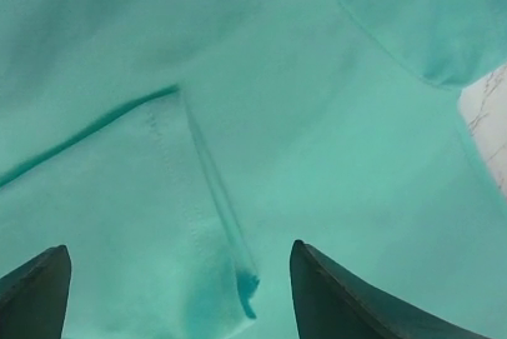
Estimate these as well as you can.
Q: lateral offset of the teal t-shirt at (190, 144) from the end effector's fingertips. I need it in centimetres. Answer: 0.5cm right
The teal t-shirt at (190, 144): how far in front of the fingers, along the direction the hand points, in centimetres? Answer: 9.1cm
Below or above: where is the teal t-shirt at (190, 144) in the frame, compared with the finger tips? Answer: above
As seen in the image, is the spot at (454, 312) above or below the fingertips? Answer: below
